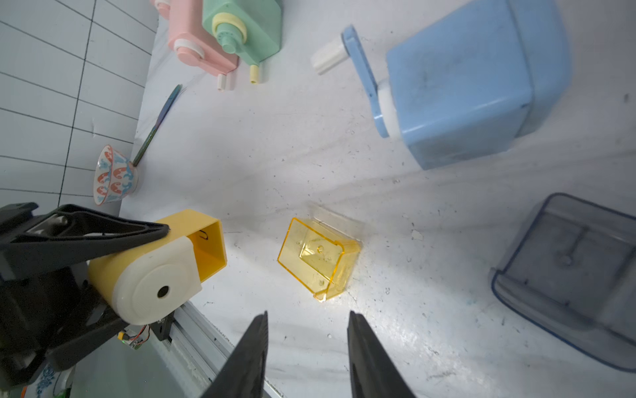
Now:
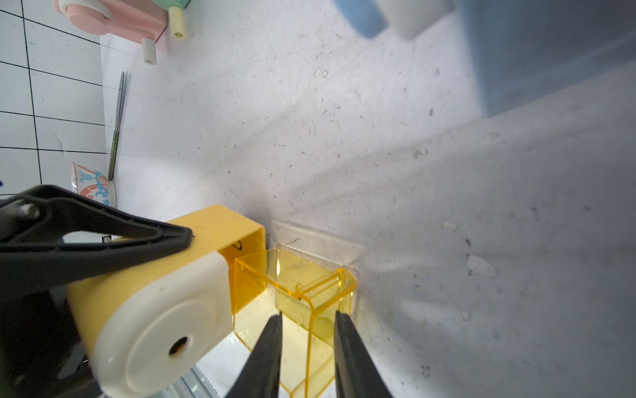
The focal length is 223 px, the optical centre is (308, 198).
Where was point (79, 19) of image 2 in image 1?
[184, 56]
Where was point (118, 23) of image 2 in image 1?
[206, 61]
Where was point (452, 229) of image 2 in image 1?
[407, 218]
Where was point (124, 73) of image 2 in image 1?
[180, 86]
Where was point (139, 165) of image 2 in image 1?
[179, 159]
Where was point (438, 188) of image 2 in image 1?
[402, 198]
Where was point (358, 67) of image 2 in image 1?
[371, 134]
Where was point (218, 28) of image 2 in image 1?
[283, 86]
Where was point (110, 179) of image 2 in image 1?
[135, 165]
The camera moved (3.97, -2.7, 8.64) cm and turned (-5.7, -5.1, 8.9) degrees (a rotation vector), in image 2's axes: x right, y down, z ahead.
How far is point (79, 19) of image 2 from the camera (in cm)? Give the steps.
Match in image 1: (184, 56)
Lens distortion: small, but non-square pixels can throw off triangulation
Estimated depth ≈ 19.2 cm
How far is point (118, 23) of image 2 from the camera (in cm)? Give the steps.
Match in image 1: (206, 61)
Lens distortion: small, but non-square pixels can throw off triangulation
Estimated depth ≈ 20.7 cm
